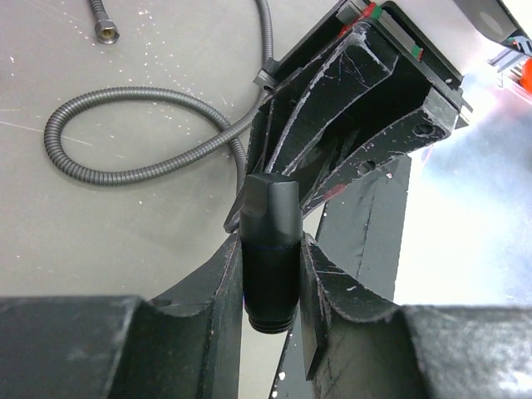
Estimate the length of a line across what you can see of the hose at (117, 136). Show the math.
Physical size ≈ 19.8 cm
Edges: (44, 134), (238, 140)
Apparent size = √((238 - 44)² + (140 - 134)²) = 194 px
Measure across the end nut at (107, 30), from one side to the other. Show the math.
Physical size ≈ 2.3 cm
Edges: (97, 34), (116, 28)
Apparent size = √((116 - 97)² + (34 - 28)²) = 20 px
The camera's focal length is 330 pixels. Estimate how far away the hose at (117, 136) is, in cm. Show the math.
Distance = focal length × physical size / apparent size = 330 × 19.8 / 194 = 33.7 cm
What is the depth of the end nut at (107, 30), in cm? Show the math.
Distance = focal length × physical size / apparent size = 330 × 2.3 / 20 = 37.9 cm
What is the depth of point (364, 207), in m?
0.427
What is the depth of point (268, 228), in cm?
11.9
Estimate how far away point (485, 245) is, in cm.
48.5
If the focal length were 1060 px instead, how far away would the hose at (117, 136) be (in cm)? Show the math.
Distance = focal length × physical size / apparent size = 1060 × 19.8 / 194 = 108.2 cm
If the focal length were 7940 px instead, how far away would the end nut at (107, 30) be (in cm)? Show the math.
Distance = focal length × physical size / apparent size = 7940 × 2.3 / 20 = 913.1 cm
